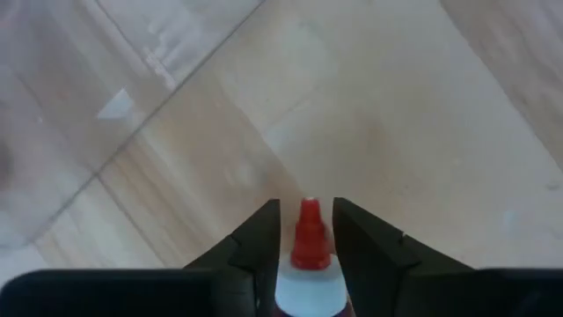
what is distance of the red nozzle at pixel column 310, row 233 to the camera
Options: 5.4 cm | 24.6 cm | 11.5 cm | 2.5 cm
11.5 cm
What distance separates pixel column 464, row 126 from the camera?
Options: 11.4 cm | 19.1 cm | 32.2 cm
11.4 cm
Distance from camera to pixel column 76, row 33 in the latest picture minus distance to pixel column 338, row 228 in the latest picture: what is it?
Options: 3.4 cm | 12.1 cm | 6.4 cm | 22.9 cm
3.4 cm
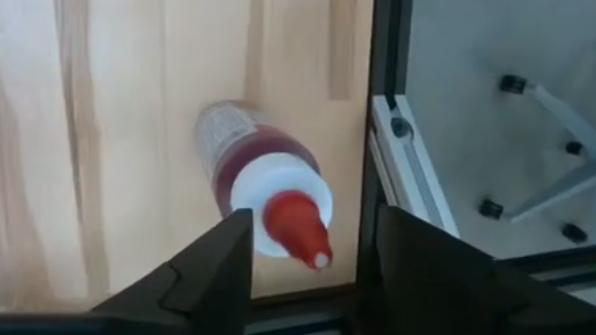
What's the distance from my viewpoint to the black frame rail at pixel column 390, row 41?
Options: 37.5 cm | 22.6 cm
22.6 cm
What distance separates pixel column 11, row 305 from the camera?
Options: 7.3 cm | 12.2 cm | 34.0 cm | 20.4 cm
20.4 cm
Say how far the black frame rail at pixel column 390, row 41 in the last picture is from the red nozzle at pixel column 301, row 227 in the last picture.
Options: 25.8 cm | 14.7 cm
14.7 cm
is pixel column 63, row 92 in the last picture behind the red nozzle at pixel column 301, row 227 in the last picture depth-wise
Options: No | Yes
Yes
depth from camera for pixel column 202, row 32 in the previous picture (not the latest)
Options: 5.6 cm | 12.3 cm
12.3 cm
